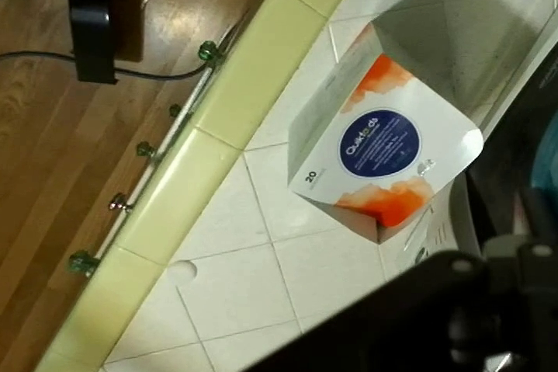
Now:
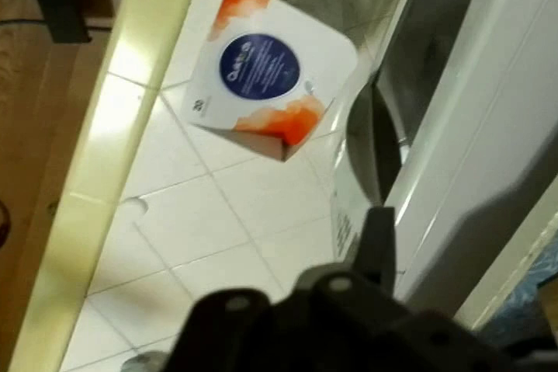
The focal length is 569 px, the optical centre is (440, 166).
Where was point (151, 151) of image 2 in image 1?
[217, 213]
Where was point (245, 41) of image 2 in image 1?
[374, 117]
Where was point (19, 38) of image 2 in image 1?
[38, 71]
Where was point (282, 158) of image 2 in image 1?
[378, 239]
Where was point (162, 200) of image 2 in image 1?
[214, 267]
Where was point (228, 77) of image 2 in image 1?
[346, 151]
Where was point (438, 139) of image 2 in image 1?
out of view
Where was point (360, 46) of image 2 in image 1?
hidden
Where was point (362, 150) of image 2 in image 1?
[469, 241]
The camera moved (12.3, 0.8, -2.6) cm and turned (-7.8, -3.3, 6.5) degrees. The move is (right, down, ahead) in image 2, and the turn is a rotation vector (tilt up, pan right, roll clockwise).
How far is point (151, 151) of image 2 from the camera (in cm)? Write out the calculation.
Match in image 1: (217, 213)
Lens distortion: small
Corrected for the turn = (217, 213) rotated by (7.8, 3.3, -6.5) degrees = (257, 158)
Shift in x = 257 − 151 = 106 px
Pixels from centre = 257 − 440 = -183 px
Depth = (focal length × move right − pixels from centre × move ahead) / shift = (569 × 12.3 − (-183) × (-2.6)) / 106 = (6998.7 − 475.8) / 106 = 6522.9 / 106 = 61.5 cm
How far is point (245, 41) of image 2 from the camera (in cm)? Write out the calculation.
Match in image 1: (374, 117)
Lens distortion: small
Corrected for the turn = (374, 117) rotated by (7.8, 3.3, -6.5) degrees = (396, 44)
Shift in x = 396 − 245 = 151 px
Pixels from centre = 396 − 440 = -44 px
Depth = (focal length × move right − pixels from centre × move ahead) / shift = (569 × 12.3 − (-44) × (-2.6)) / 151 = (6998.7 − 114.4) / 151 = 6884.3 / 151 = 45.6 cm
